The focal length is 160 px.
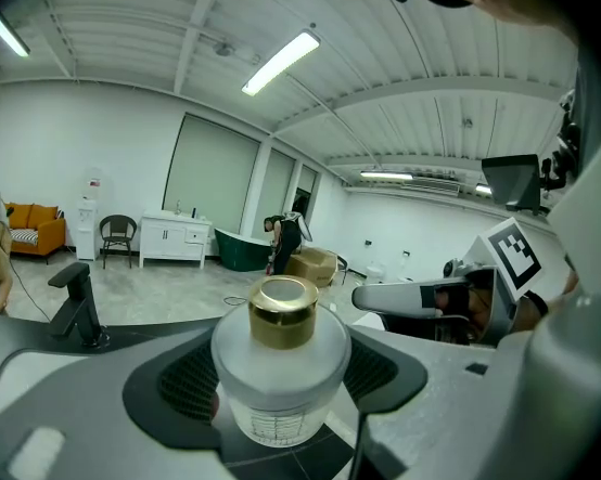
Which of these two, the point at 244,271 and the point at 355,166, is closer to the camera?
the point at 244,271

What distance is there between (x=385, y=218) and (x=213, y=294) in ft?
15.413

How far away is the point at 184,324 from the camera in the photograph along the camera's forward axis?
0.361 metres

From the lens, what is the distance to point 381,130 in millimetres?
2396

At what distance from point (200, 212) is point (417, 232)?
5119 millimetres

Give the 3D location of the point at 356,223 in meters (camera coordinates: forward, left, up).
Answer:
(5.177, -1.785, 0.526)

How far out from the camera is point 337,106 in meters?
1.931

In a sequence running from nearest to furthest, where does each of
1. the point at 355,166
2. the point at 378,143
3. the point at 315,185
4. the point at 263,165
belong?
the point at 378,143 → the point at 263,165 → the point at 355,166 → the point at 315,185

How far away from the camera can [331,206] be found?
16.562ft

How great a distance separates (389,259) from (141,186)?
578.3 cm

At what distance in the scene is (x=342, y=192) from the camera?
5.277 metres

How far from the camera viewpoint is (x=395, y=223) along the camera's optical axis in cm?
437.4

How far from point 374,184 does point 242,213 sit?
3890mm

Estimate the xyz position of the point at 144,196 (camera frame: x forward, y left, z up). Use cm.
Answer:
(193.0, 245.6, 74.3)

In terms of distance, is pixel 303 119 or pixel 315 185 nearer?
pixel 303 119

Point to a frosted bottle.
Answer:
(281, 364)

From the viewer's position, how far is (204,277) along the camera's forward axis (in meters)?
2.145

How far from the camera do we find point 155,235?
5.862 feet
